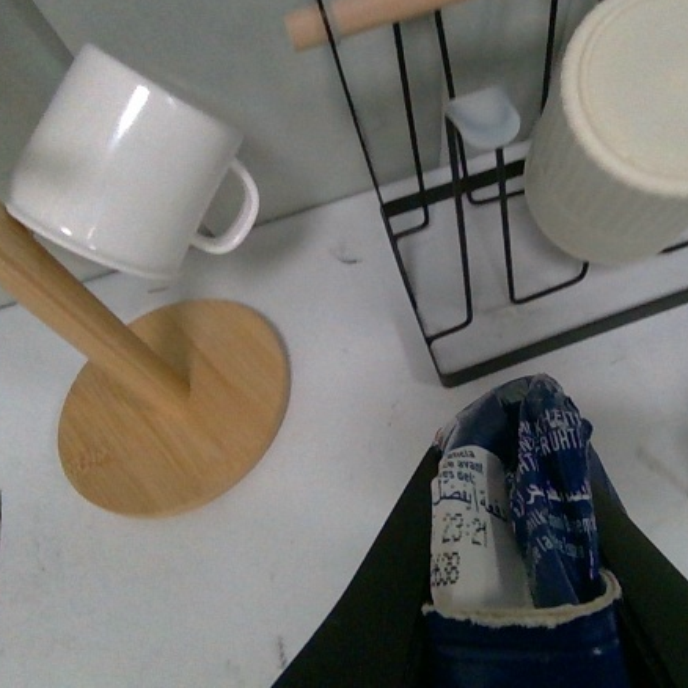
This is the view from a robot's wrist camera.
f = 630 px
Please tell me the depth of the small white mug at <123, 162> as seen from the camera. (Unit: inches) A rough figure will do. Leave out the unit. 9
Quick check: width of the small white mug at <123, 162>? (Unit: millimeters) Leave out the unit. 90
